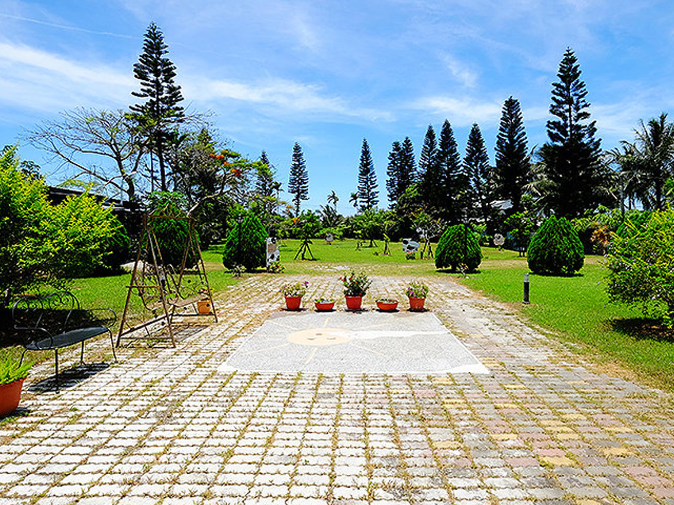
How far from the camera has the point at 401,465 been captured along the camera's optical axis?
307 centimetres

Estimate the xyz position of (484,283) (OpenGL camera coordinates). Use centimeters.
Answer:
(446, -92, -1344)

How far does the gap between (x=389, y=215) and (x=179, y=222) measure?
20.2 m

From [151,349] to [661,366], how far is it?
6.46 metres

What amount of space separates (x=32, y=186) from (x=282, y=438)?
5.87 metres

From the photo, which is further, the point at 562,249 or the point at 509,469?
the point at 562,249

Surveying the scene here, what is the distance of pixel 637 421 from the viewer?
12.2 feet

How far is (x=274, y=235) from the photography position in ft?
87.4

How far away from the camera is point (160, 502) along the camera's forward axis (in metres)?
2.70

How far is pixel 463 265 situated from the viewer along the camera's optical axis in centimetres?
1675

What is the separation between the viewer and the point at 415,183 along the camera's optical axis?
4814 centimetres

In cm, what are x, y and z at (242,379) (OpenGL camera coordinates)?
(-101, -136, -504)

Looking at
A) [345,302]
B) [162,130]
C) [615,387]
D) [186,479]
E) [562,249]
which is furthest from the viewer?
[162,130]

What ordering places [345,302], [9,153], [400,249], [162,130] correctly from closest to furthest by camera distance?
[9,153]
[345,302]
[162,130]
[400,249]

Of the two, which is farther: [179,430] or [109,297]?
[109,297]

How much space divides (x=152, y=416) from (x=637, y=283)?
22.3 ft

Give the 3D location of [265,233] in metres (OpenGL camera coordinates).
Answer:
(-2.75, 0.75, -17.77)

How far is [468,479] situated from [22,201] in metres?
6.92

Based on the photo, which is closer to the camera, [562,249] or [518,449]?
[518,449]

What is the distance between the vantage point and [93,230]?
7504 mm

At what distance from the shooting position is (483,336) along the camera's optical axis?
7.02m

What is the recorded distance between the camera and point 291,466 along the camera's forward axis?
10.1ft

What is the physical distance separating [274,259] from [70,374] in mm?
12822
